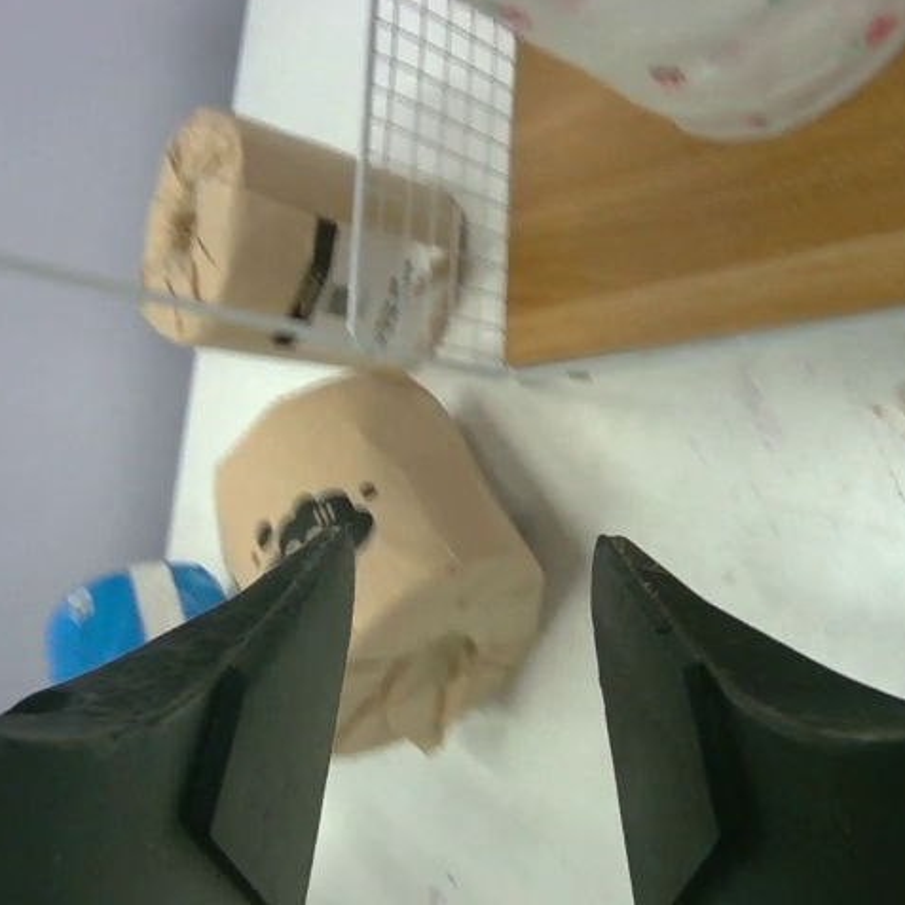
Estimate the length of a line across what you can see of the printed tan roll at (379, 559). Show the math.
True size ≈ 13.9 cm
Endpoints: (286, 398), (466, 708)
Apparent size = sqrt((466 - 286)^2 + (708 - 398)^2) = 358 px
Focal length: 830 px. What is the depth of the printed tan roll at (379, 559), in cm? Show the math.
Distance from the camera = focal length * true size / apparent size = 830 * 13.9 / 358 = 32.2 cm
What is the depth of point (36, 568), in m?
0.612
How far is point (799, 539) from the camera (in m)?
0.251
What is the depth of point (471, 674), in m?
0.313
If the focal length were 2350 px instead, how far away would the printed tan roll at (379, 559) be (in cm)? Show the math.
Distance from the camera = focal length * true size / apparent size = 2350 * 13.9 / 358 = 91.2 cm
